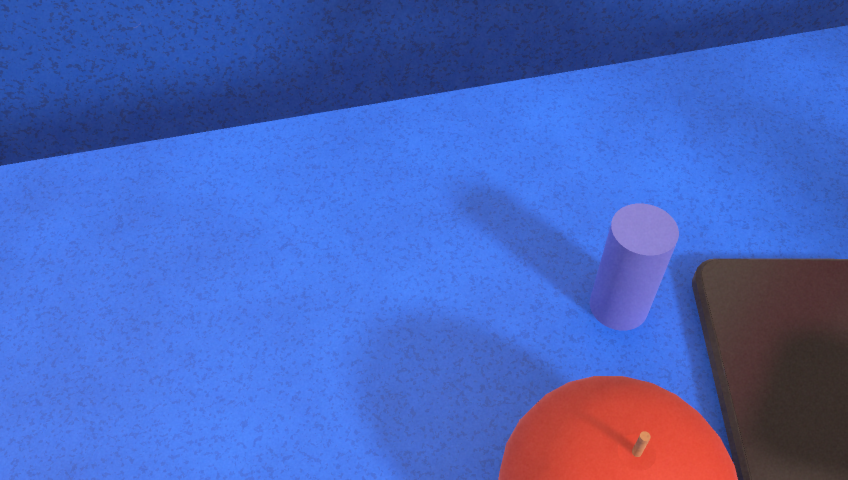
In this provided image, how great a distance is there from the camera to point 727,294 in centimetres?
28.0

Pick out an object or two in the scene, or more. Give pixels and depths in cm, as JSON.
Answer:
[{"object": "cylinder", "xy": [632, 265], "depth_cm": 25.0}]

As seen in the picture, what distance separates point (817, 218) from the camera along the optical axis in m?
0.31

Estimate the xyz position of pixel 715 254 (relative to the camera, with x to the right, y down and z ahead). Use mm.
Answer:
(117, 6, 302)

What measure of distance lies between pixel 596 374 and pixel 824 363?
78 millimetres

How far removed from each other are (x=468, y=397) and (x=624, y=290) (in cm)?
6.6

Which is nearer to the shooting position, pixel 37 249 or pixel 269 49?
pixel 37 249

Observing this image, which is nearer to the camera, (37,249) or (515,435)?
(515,435)

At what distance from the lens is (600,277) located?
270mm

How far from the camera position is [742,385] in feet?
0.85

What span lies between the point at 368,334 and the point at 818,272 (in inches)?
6.78

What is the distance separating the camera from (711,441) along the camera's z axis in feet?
0.65

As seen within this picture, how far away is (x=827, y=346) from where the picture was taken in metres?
0.27

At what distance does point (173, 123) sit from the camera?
0.75 meters

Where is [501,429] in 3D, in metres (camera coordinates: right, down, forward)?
(0.027, 0.065, 0.259)

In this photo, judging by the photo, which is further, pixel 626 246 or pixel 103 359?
pixel 103 359

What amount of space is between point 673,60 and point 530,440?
243 mm

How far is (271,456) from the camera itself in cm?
25.5
